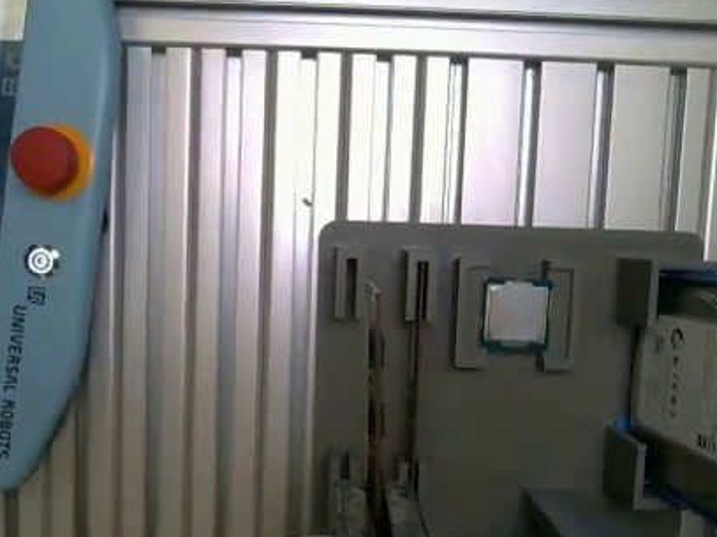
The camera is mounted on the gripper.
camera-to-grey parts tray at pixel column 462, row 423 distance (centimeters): 37.7
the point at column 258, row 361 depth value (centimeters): 37.8
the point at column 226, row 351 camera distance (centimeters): 37.7
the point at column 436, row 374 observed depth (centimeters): 37.4
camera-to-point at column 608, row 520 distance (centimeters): 38.4
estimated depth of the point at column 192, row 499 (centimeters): 37.8
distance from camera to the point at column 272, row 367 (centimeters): 37.8
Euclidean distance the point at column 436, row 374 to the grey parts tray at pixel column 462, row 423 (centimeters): 3.1
